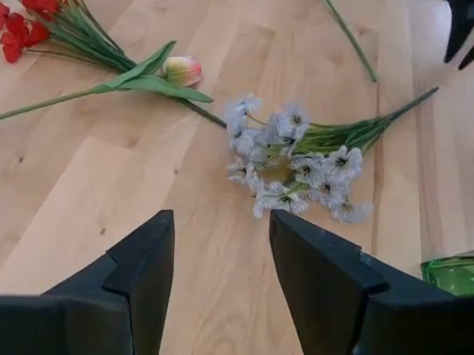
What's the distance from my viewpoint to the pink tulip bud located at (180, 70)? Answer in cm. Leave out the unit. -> 34.5
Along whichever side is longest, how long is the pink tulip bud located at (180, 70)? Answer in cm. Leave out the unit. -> 4.2
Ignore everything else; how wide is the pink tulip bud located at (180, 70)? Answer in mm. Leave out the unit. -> 30
